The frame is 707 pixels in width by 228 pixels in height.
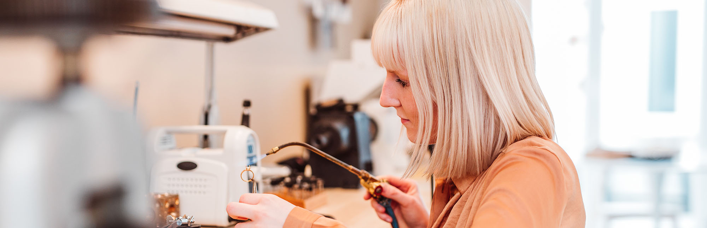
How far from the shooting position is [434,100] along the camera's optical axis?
26.6 inches

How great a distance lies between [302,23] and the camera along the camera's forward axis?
83.1 inches

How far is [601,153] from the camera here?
2.87 metres

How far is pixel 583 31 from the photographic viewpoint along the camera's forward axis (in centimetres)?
301

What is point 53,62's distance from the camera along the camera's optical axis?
21 cm

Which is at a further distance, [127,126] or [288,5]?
[288,5]

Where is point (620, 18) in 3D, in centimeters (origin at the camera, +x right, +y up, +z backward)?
(176, 63, -304)

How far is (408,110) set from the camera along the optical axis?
2.35 ft

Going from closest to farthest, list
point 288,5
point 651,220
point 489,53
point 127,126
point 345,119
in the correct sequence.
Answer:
point 127,126 < point 489,53 < point 345,119 < point 288,5 < point 651,220

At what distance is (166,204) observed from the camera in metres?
0.84

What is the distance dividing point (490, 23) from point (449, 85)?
101 mm

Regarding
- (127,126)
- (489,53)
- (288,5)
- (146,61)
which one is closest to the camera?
(127,126)

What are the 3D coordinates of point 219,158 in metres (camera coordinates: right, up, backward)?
(-0.27, -0.09, -0.91)

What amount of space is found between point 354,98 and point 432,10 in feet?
4.21

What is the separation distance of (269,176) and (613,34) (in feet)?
8.97

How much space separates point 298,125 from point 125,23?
1844 millimetres

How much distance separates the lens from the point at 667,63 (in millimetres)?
3160

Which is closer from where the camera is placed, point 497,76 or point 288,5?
point 497,76

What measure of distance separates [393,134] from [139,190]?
159 centimetres

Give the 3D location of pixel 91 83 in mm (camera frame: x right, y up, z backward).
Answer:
(-137, 16, -241)

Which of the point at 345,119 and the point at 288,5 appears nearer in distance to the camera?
the point at 345,119

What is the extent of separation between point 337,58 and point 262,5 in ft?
2.93

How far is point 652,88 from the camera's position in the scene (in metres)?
3.18
